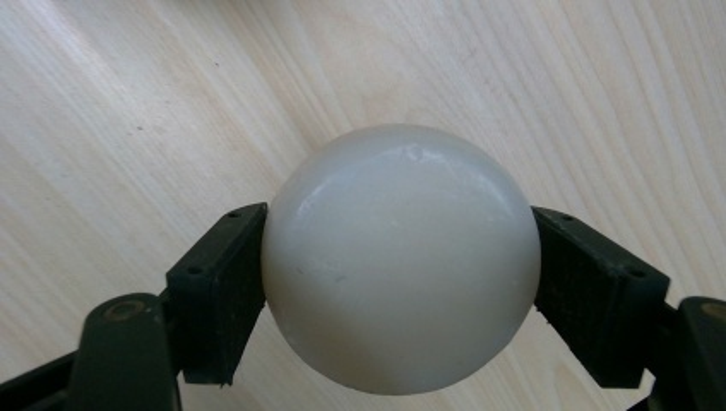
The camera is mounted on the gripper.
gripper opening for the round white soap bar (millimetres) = 63
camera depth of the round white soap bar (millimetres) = 78
